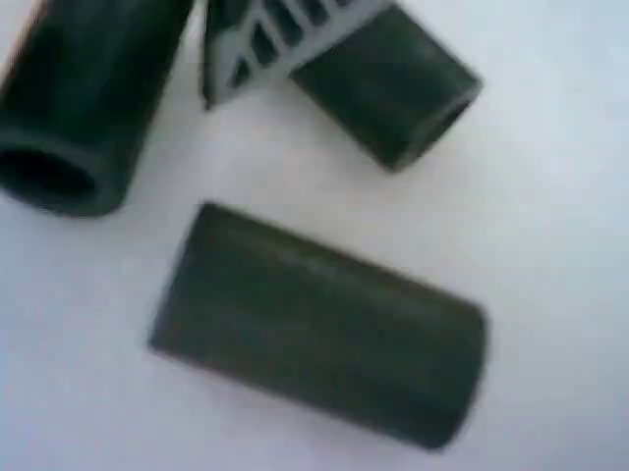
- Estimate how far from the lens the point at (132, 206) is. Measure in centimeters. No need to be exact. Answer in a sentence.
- I'd say 17 centimeters.
